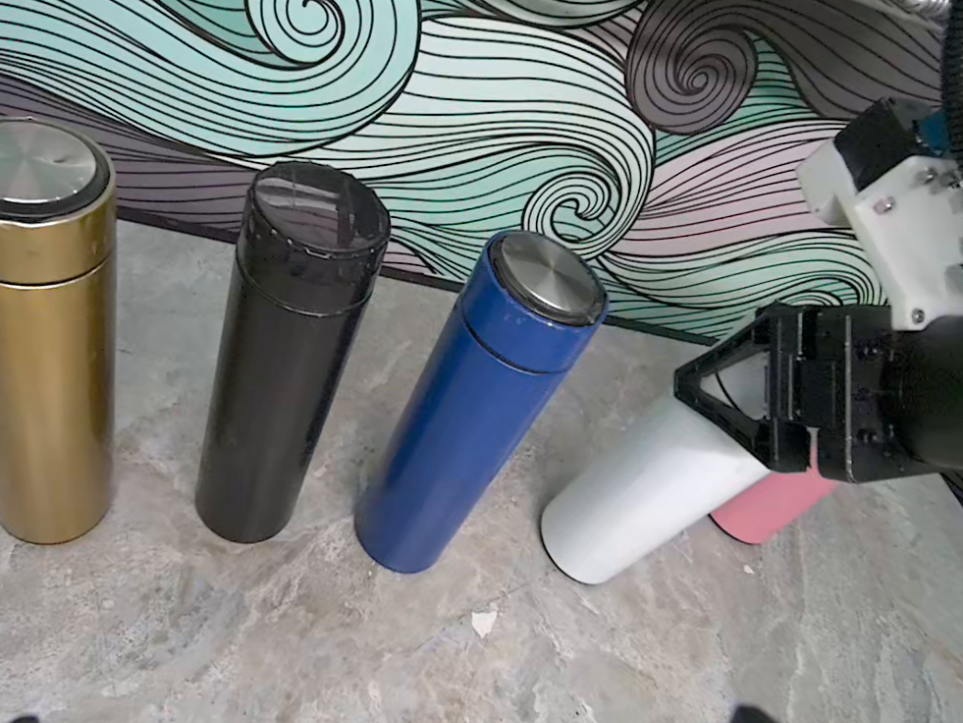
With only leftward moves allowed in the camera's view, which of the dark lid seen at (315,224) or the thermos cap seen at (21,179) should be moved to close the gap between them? the dark lid
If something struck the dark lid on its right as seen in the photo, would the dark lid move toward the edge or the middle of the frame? the edge
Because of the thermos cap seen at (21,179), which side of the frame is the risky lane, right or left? left
